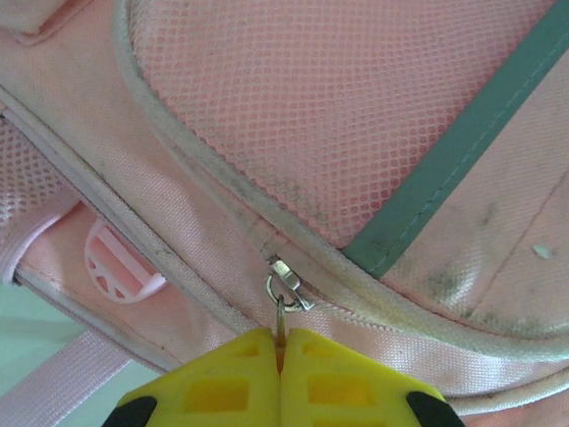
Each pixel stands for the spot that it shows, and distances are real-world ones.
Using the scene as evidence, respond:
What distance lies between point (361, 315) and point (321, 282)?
0.013m

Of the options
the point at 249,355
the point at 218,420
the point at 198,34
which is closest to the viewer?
the point at 218,420

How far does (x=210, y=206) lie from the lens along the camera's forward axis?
0.334ft

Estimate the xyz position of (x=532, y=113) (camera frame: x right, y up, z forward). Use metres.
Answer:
(0.069, 0.028, 0.111)

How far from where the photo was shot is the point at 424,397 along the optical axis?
0.064 metres

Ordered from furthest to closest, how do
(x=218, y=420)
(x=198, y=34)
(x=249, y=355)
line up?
(x=198, y=34) > (x=249, y=355) > (x=218, y=420)

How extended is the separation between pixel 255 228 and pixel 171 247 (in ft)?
0.083

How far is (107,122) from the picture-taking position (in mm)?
106

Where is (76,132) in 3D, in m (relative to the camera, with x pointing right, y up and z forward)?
(-0.057, 0.022, 0.107)

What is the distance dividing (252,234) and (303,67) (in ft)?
0.151

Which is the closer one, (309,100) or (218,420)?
(218,420)

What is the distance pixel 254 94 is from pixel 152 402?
0.238 ft

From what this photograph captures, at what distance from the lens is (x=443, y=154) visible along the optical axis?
0.104 metres

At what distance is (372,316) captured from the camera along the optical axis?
0.098 meters

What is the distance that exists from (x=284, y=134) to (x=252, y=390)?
6.0 centimetres

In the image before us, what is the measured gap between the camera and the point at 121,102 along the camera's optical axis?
0.105 metres

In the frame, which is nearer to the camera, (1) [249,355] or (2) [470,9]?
(1) [249,355]

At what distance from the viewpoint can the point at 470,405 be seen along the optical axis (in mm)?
120

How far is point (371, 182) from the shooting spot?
0.101 meters

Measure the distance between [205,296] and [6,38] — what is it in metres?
0.092

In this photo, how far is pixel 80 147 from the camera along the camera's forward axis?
0.107m

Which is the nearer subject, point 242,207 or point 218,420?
point 218,420

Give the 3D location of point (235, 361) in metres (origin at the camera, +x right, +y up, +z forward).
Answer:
(-0.009, -0.028, 0.077)
